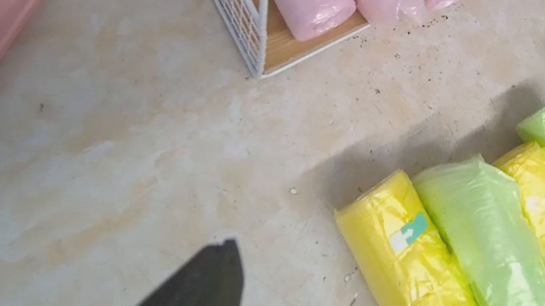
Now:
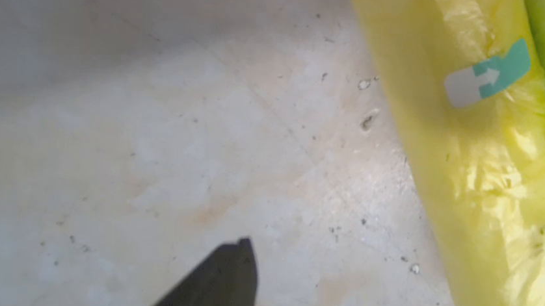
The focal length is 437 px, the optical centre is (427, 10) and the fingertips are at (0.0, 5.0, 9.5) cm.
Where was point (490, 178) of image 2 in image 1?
[422, 288]
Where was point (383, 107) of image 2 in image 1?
[360, 288]
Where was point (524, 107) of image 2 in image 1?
[429, 245]
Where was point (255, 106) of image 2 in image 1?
out of view
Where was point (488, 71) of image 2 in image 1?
[408, 230]
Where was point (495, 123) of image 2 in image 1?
[417, 254]
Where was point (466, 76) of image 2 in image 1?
[398, 235]
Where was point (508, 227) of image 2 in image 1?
out of view
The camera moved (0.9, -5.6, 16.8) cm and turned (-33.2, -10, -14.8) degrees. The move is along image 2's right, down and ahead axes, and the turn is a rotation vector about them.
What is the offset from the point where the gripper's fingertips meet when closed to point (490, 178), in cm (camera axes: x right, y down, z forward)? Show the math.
Same point in image 1: (422, 288)
Lens distortion: small, but non-square pixels can throw off triangulation
Depth by eye ≈ 12.7 cm
Right of the camera ≈ 1.8 cm
Down from the camera ≈ 4.6 cm
Offset = (right, down, depth) - fingertips = (1.8, 4.6, 12.7) - (0.0, 5.0, 9.5) = (1.8, -0.4, 3.2) cm
Between the fingers? no
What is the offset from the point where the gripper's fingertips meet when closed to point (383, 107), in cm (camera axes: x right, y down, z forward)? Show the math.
Same point in image 1: (360, 288)
Lens distortion: small, but non-square pixels can throw off triangulation
Depth by eye ≈ 16.6 cm
Right of the camera ≈ -1.7 cm
Down from the camera ≈ 3.4 cm
Offset = (right, down, depth) - fingertips = (-1.7, 3.4, 16.6) - (0.0, 5.0, 9.5) = (-1.7, -1.6, 7.1) cm
Between the fingers? no
